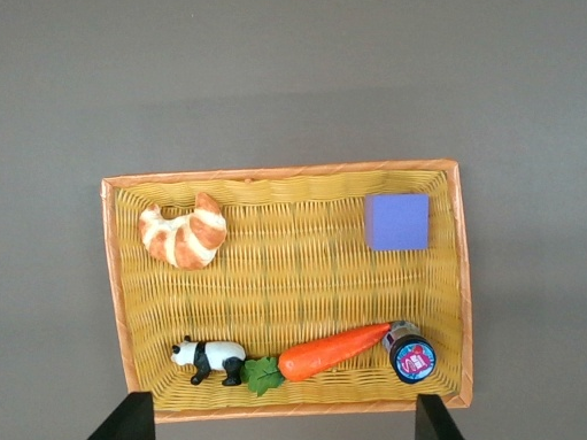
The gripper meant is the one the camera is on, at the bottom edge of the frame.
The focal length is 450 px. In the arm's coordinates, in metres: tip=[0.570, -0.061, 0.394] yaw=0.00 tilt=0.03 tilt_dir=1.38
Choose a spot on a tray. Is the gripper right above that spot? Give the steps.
Tray: at (294, 276)
Going straight down, the gripper lands at: (303, 283)
Error right in the image ≈ -0.011 m
Error up in the image ≈ 0.009 m
Image right, in the arm's axes = (cos(yaw), sin(yaw)) = (cos(0.00), sin(0.00)) = (1.000, 0.000)
Image up, in the arm's axes = (-sin(yaw), cos(yaw)) = (0.000, 1.000)
Move = error right * image right + error up * image up = -0.011 * (1.000, 0.000) + 0.009 * (0.000, 1.000) = (-0.011, 0.009) m
New position = tip + move = (0.570, -0.061) + (-0.011, 0.009) = (0.559, -0.052) m
Distance to move = sqrt((-0.011)^2 + 0.009^2) = 0.014 m
Lined up (within 0.02 m)? 0.014 < 0.02, so yes
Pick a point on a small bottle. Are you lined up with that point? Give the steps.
Small bottle: at (412, 355)
Going straight down, the gripper lands at: (303, 283)
Error right in the image ≈ 0.118 m
Error up in the image ≈ -0.070 m
Image right, in the arm's axes = (cos(yaw), sin(yaw)) = (cos(0.00), sin(0.00)) = (1.000, 0.000)
Image up, in the arm's axes = (-sin(yaw), cos(yaw)) = (0.000, 1.000)
Move = error right * image right + error up * image up = 0.118 * (1.000, 0.000) + (-0.070) * (0.000, 1.000) = (0.118, -0.070) m
New position = tip + move = (0.570, -0.061) + (0.118, -0.070) = (0.688, -0.131) m
Distance to move = sqrt(0.118^2 + (-0.070)^2) = 0.137 m
Lined up (within 0.02 m)? 0.137 >= 0.02, so no
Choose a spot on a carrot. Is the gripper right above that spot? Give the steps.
Carrot: at (307, 359)
Going straight down, the gripper lands at: (303, 283)
Error right in the image ≈ 0.003 m
Error up in the image ≈ -0.088 m
Image right, in the arm's axes = (cos(yaw), sin(yaw)) = (cos(0.00), sin(0.00)) = (1.000, 0.000)
Image up, in the arm's axes = (-sin(yaw), cos(yaw)) = (0.000, 1.000)
Move = error right * image right + error up * image up = 0.003 * (1.000, 0.000) + (-0.088) * (0.000, 1.000) = (0.003, -0.088) m
New position = tip + move = (0.570, -0.061) + (0.003, -0.088) = (0.573, -0.149) m
Distance to move = sqrt(0.003^2 + (-0.088)^2) = 0.088 m
Lined up (within 0.02 m)? 0.088 >= 0.02, so no
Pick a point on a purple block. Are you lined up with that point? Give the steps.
Purple block: at (396, 218)
Going straight down, the gripper lands at: (303, 283)
Error right in the image ≈ 0.104 m
Error up in the image ≈ 0.077 m
Image right, in the arm's axes = (cos(yaw), sin(yaw)) = (cos(0.00), sin(0.00)) = (1.000, 0.000)
Image up, in the arm's axes = (-sin(yaw), cos(yaw)) = (0.000, 1.000)
Move = error right * image right + error up * image up = 0.104 * (1.000, 0.000) + 0.077 * (0.000, 1.000) = (0.104, 0.077) m
New position = tip + move = (0.570, -0.061) + (0.104, 0.077) = (0.674, 0.016) m
Distance to move = sqrt(0.104^2 + 0.077^2) = 0.129 m
Lined up (within 0.02 m)? 0.129 >= 0.02, so no
